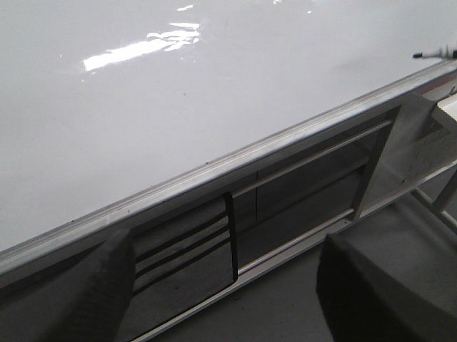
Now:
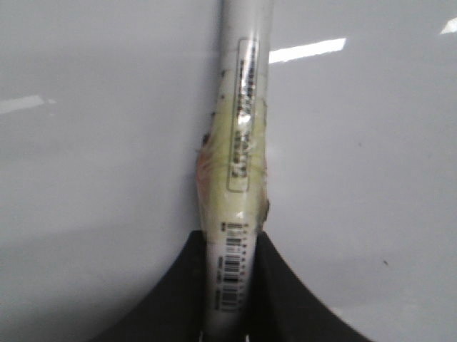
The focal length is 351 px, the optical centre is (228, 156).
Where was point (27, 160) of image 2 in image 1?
[15, 60]
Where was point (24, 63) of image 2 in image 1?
[6, 17]
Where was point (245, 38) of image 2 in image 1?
out of view
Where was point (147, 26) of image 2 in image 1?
out of view
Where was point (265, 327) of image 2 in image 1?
on the gripper
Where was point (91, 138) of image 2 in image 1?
[42, 47]
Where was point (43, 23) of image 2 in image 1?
out of view
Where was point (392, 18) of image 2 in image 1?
out of view
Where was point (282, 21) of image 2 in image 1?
out of view
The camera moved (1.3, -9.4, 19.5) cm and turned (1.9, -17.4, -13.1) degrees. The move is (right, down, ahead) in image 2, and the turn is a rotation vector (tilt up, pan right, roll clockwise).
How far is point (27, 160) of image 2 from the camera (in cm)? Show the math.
Same point in image 1: (15, 60)
Lens distortion: small
Without the rotation = (15, 60) rotated by (-1.9, 17.4, 13.1) degrees = (164, 53)
Parallax in x = 164 − 27 = 137 px
Pixels from centre = 164 − 228 = -64 px
Depth = (focal length × move right − pixels from centre × move ahead) ÷ parallax = (351 × 1.3 − (-64) × 19.5) ÷ 137 = (456.3 − (-1248)) ÷ 137 = 1704.3 ÷ 137 = 12.4 cm
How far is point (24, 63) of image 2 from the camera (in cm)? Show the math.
Same point in image 1: (6, 17)
Lens distortion: small
Without the rotation = (6, 17) rotated by (-1.9, 17.4, 13.1) degrees = (165, 16)
Parallax in x = 165 − 24 = 141 px
Pixels from centre = 165 − 228 = -63 px
Depth = (focal length × move right − pixels from centre × move ahead) ÷ parallax = (351 × 1.3 − (-63) × 19.5) ÷ 141 = (456.3 − (-1228.5)) ÷ 141 = 1684.8 ÷ 141 = 11.9 cm
